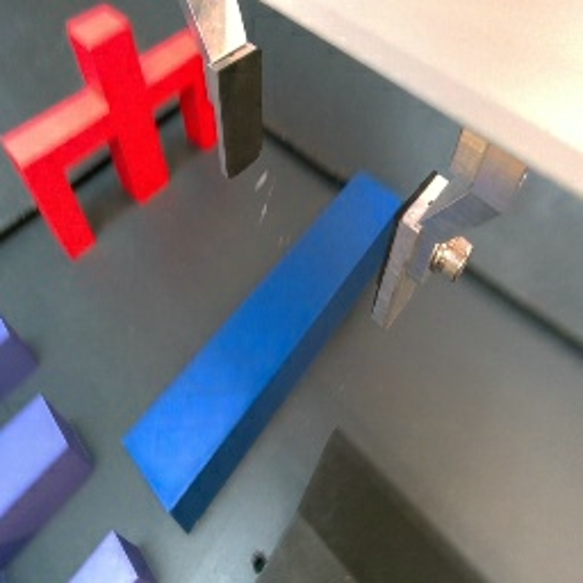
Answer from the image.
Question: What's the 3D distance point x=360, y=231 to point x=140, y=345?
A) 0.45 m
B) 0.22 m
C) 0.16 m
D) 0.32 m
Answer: C)

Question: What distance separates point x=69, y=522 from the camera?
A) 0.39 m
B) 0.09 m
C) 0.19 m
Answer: C)

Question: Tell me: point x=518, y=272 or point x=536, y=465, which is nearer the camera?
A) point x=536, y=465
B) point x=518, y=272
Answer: A)

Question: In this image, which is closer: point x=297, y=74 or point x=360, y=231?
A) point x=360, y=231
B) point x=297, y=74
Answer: A)

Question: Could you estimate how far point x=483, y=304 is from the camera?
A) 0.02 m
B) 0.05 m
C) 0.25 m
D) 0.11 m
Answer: C)

